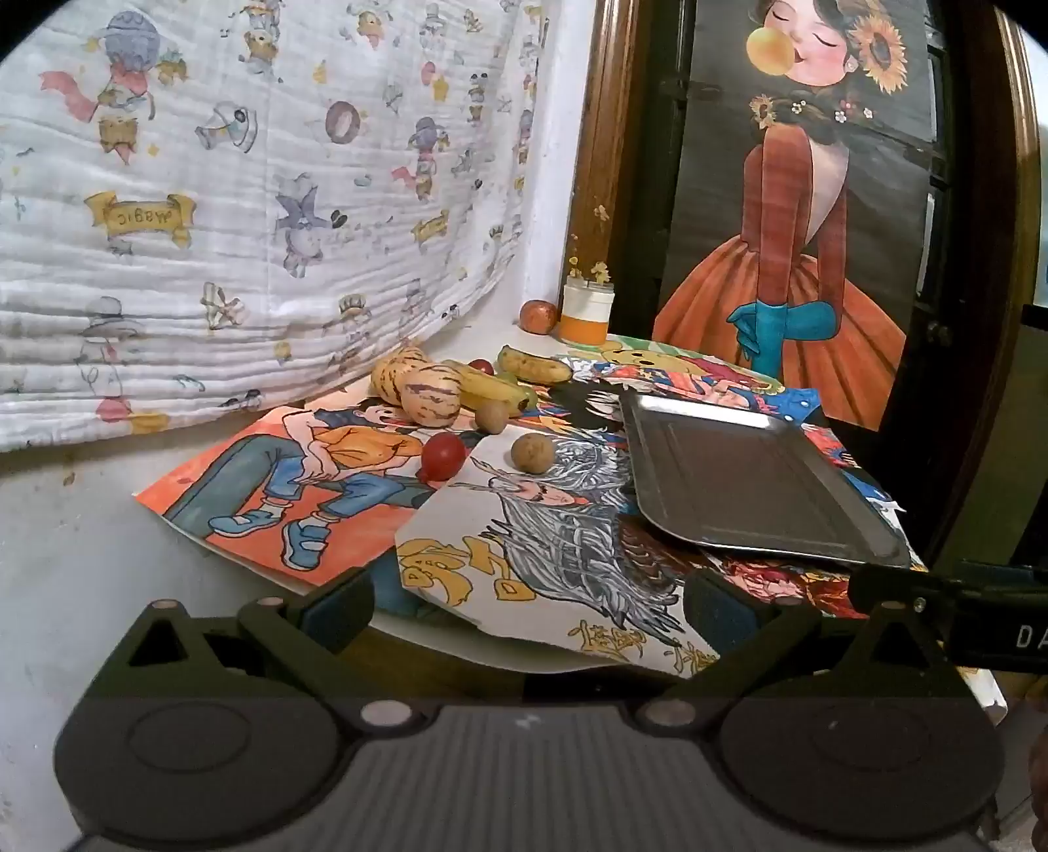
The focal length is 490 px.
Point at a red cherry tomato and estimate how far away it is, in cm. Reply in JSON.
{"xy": [445, 453], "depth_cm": 29.9}
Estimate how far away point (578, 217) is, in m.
0.785
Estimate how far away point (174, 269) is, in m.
0.203
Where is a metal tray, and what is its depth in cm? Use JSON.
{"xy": [722, 477], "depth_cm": 36.9}
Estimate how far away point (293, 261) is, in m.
0.288
